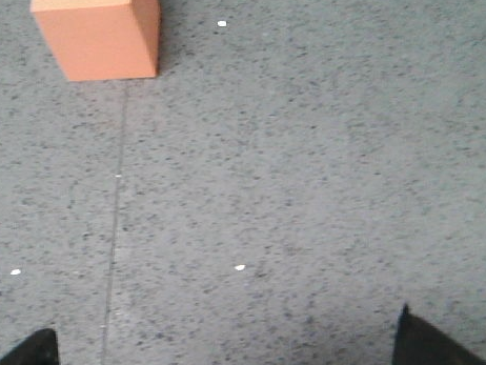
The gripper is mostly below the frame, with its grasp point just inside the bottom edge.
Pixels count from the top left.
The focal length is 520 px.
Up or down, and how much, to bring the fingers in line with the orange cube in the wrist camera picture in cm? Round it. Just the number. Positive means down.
-7
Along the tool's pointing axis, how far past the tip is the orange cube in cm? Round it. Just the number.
23
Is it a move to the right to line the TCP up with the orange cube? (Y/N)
N
